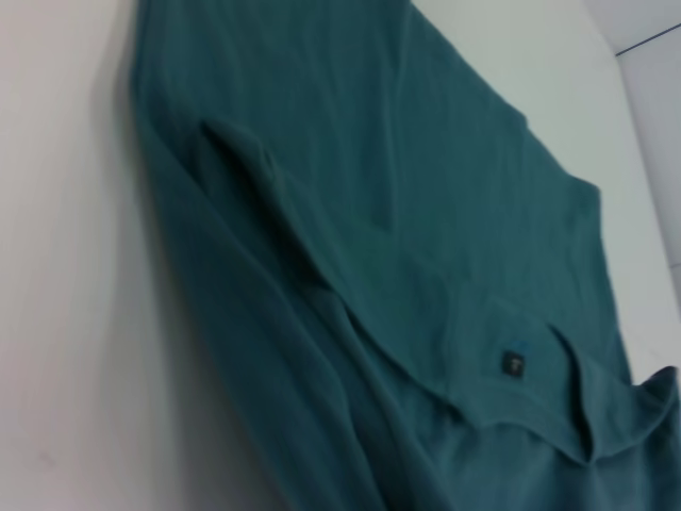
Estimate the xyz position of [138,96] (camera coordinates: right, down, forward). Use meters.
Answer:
(-0.071, -0.060, 0.239)

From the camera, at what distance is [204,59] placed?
0.273 m

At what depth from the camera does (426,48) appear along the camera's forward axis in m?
0.454

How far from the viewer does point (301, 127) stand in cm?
31.3

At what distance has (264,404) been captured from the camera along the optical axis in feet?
0.764

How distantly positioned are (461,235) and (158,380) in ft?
0.824

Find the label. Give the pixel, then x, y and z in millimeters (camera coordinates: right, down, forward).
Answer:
(513, 364), at (111, 64, 401)

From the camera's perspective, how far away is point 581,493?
0.413 m

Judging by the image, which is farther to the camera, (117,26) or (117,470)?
(117,26)

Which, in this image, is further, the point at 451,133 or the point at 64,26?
the point at 451,133

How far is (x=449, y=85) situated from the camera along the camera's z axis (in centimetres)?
47.0

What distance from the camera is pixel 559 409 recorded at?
436 millimetres

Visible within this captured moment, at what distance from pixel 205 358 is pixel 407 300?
0.417 feet

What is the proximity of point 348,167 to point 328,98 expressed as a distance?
0.127ft

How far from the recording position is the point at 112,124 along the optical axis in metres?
0.227

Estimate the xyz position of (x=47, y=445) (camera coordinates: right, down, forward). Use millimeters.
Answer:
(-77, 50, 177)

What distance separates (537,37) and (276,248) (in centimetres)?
55.8

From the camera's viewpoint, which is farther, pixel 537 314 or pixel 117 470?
pixel 537 314
